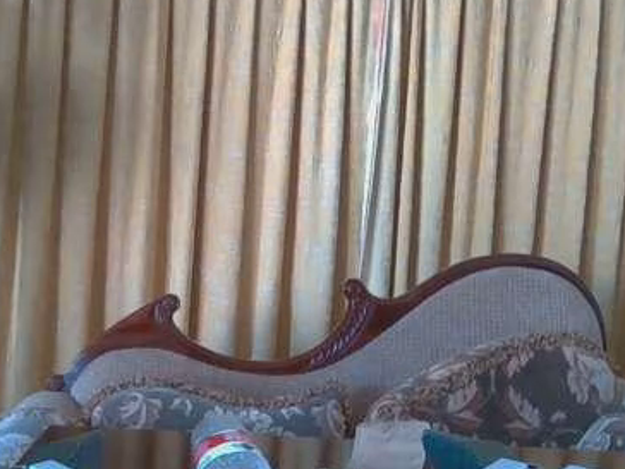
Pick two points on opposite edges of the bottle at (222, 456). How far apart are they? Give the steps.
Actual span ≈ 6.7 cm
Opposite edges: (193, 456), (265, 456)
Apparent span = 265 - 193 = 72 px
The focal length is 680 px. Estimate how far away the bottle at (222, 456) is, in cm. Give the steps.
Depth = focal length * actual span / apparent span = 680 * 6.7 / 72 = 63.3 cm
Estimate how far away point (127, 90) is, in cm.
251.1
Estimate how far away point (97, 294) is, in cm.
257.2
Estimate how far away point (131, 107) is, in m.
2.515
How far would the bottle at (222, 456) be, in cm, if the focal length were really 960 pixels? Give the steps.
Depth = focal length * actual span / apparent span = 960 * 6.7 / 72 = 89.3 cm
